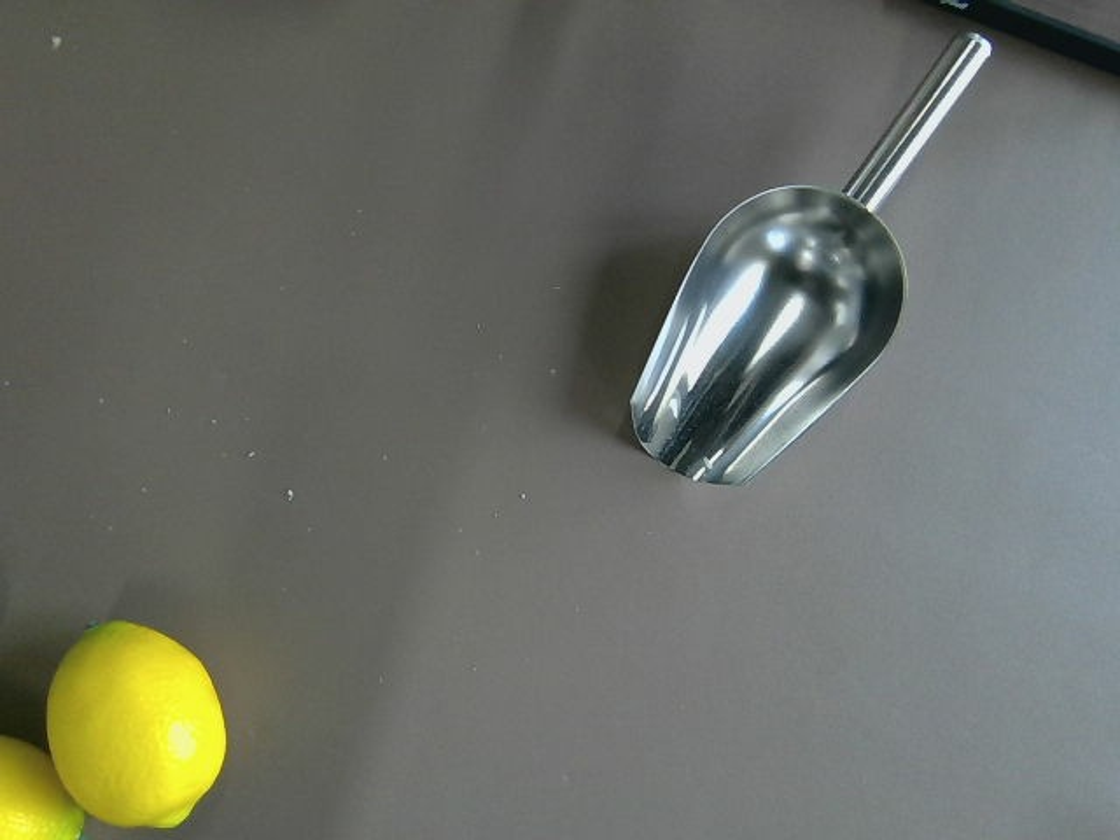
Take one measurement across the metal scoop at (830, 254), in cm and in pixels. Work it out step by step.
Actual span ≈ 8.4 cm
Edges: (737, 208), (903, 291)
Span in pixels = √((903 - 737)² + (291 - 208)²) = 186 px
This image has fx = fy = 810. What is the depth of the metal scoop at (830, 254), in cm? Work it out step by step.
Depth = focal length × actual span / span in pixels = 810 × 8.4 / 186 = 36.6 cm
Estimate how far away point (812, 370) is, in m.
0.383
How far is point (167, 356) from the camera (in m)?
0.396
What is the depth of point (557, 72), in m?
0.414
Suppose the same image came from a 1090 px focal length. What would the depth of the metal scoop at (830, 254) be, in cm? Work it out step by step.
Depth = focal length × actual span / span in pixels = 1090 × 8.4 / 186 = 49.2 cm
